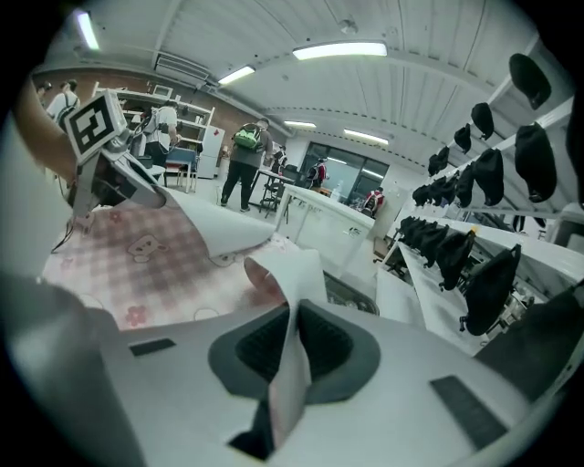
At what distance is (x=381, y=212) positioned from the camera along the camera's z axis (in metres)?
3.940

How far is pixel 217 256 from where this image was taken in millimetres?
280

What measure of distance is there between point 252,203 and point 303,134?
13.444 ft

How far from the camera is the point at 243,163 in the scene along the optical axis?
1810 mm

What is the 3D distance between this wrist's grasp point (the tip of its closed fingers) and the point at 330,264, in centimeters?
175.5

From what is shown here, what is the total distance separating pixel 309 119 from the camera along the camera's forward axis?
3.407 metres

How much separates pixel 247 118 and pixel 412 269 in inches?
212.69

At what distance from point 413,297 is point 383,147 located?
4.230 m

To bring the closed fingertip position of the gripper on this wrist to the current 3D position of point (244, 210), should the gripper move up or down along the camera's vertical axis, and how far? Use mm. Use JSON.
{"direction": "up", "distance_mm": 483}

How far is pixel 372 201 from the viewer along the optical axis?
3494 mm

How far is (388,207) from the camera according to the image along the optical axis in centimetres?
380.0

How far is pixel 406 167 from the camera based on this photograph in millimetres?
3355

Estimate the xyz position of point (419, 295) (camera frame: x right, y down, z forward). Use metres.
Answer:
(0.634, 0.317, 0.542)

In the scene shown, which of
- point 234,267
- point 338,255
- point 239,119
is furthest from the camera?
point 239,119

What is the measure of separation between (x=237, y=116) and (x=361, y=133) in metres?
3.640

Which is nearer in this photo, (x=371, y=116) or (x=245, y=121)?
(x=371, y=116)

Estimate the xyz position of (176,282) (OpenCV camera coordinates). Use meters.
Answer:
(-0.207, 0.080, 0.183)

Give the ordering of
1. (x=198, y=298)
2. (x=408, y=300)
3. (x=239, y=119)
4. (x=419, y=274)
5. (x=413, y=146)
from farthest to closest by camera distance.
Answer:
(x=239, y=119) > (x=413, y=146) > (x=408, y=300) > (x=419, y=274) > (x=198, y=298)

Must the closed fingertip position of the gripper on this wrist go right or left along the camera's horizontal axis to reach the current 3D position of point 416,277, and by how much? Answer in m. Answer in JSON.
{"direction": "right", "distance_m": 0.747}

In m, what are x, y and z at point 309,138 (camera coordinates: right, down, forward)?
(0.476, -3.805, 4.711)

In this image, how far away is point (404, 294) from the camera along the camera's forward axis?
130.3 cm

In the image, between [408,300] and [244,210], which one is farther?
[244,210]

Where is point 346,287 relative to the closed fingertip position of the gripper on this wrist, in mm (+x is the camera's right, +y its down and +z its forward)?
(135, 85, 231)

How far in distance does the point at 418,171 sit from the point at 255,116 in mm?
5453

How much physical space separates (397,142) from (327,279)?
4.276m

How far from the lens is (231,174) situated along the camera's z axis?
1.894 metres

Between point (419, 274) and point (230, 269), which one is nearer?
point (230, 269)
